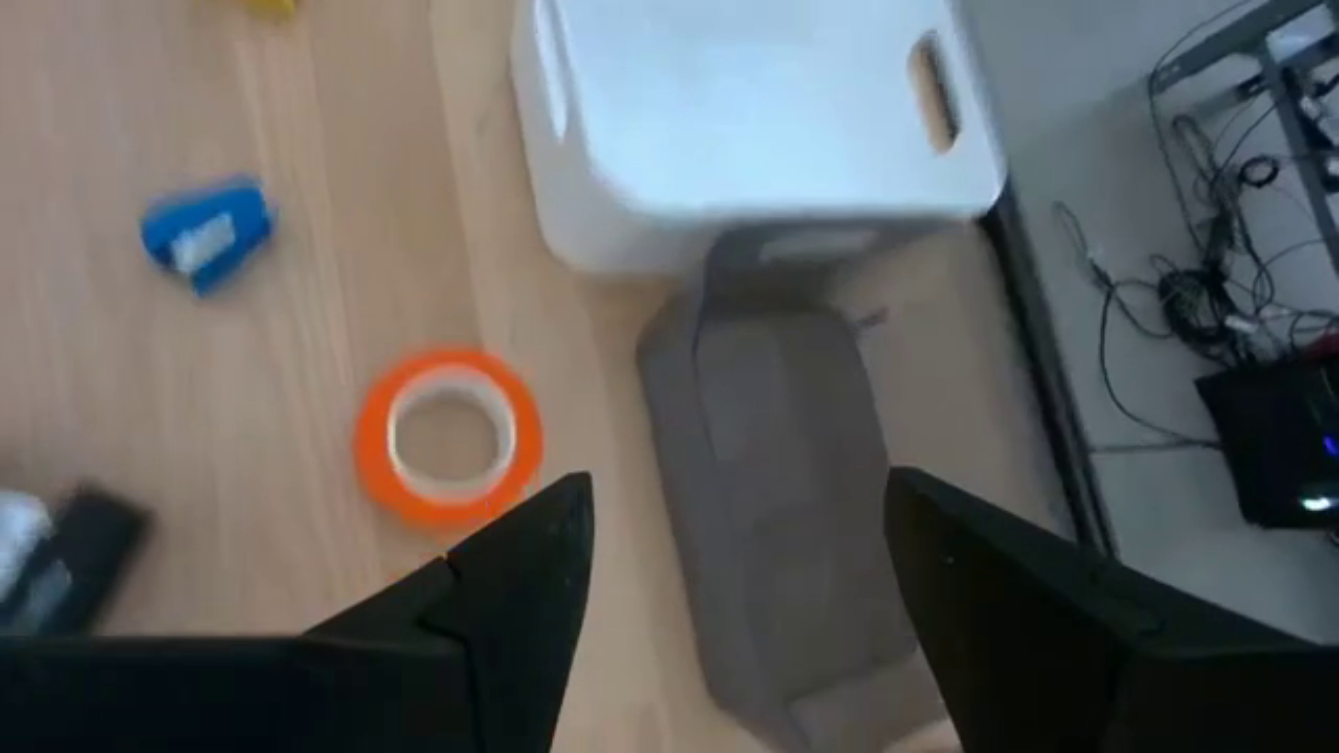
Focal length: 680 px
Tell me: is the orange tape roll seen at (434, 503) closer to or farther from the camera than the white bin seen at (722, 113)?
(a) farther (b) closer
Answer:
b
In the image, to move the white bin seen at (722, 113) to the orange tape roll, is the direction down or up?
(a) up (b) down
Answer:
b
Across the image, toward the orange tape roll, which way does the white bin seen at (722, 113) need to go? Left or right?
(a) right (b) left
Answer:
b
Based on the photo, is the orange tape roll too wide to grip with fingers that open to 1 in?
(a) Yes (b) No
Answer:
a
